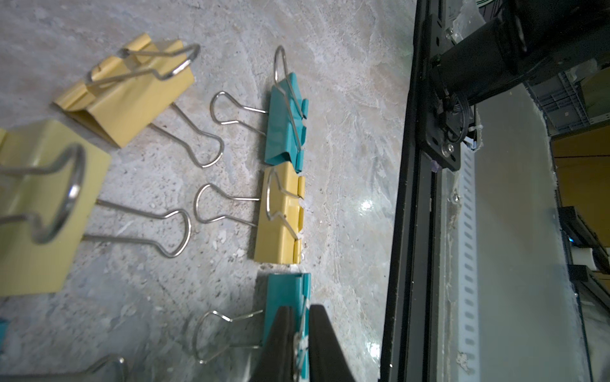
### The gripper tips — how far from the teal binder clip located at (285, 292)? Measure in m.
about 0.015 meters

